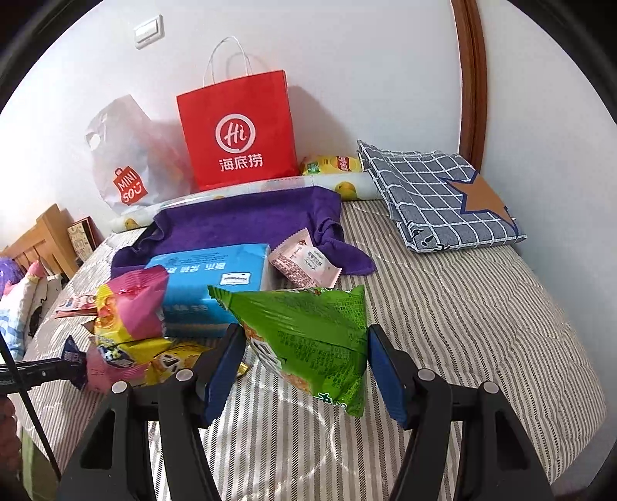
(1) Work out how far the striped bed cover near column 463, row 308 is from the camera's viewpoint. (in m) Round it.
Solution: around 0.22 meters
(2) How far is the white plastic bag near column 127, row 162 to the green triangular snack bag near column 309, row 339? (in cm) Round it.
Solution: around 56 centimeters
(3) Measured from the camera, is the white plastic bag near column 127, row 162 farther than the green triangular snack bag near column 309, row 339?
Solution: yes
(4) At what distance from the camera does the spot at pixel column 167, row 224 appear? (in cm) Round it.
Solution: around 43 centimeters
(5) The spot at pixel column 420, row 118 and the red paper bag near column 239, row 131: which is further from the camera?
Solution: the spot at pixel column 420, row 118
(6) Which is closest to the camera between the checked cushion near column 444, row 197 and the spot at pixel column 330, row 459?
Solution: the spot at pixel column 330, row 459
